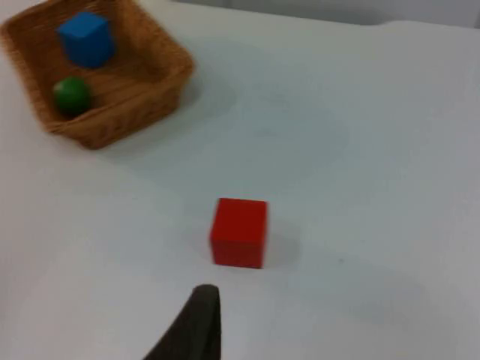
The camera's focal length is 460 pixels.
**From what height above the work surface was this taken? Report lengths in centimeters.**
39.0

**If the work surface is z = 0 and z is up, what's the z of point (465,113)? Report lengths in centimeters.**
0.0

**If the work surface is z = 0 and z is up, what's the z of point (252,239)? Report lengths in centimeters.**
5.1

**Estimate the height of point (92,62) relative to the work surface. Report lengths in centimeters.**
2.7

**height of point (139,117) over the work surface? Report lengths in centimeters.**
2.6

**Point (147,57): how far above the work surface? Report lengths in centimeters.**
2.5

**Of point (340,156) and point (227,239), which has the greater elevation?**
point (227,239)

